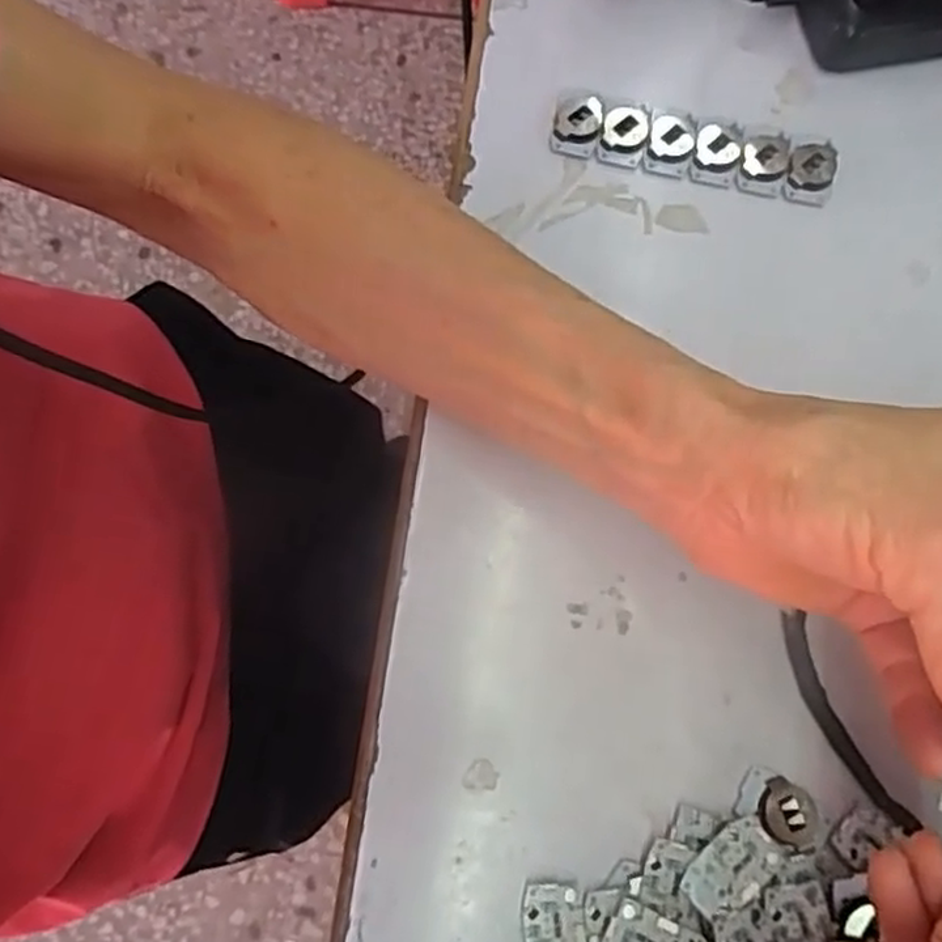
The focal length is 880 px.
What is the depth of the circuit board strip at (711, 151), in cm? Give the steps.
Endpoints: (552, 120), (835, 176)
Real size ≈ 11.0 cm
Size in pixels = √((835 − 552)² + (176 − 120)²) = 288 px
Distance = focal length × real size ÷ size in pixels = 880 × 11.0 ÷ 288 = 33.6 cm
